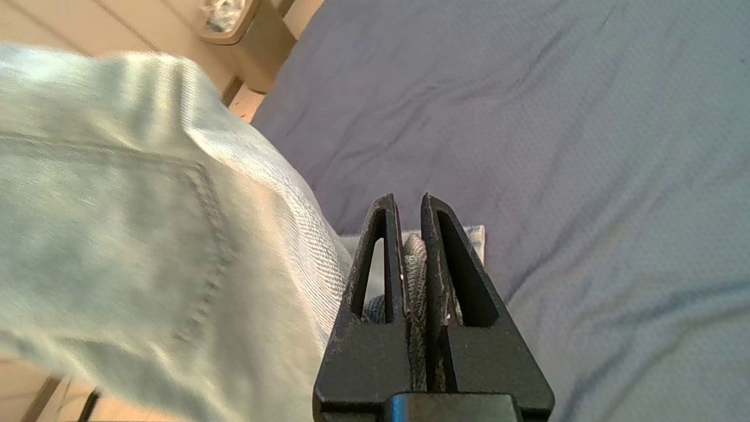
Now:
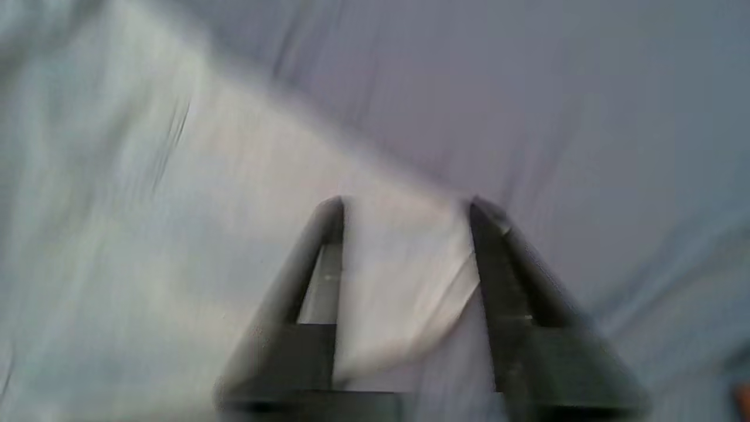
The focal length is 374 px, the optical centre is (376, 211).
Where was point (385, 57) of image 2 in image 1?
[628, 66]
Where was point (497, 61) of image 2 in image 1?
[723, 84]
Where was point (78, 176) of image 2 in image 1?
[387, 98]
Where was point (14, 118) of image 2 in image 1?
[356, 56]
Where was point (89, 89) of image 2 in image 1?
[407, 47]
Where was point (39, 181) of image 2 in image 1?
[362, 96]
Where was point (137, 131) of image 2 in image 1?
[433, 79]
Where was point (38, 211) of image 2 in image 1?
[357, 114]
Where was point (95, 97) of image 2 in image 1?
[411, 53]
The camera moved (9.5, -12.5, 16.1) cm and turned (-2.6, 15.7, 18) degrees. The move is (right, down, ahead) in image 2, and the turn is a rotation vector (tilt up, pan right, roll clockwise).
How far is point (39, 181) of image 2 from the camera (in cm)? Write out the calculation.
Match in image 1: (362, 96)
Lens distortion: too large to triangulate
Estimated depth ≈ 33.7 cm
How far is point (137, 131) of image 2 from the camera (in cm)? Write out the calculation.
Match in image 1: (433, 79)
Lens distortion: small
With the camera's turn undone = (433, 79) rotated by (2.6, -15.7, -18) degrees = (284, 63)
Parallax in x = 284 - 137 = 147 px
Pixels from centre = 284 - 376 = -92 px
Depth = (focal length × move right - pixels from centre × move ahead) / parallax = (374 × 9.5 - (-92) × 16.1) / 147 = (3553 - (-1481.2)) / 147 = 5034.2 / 147 = 34.2 cm
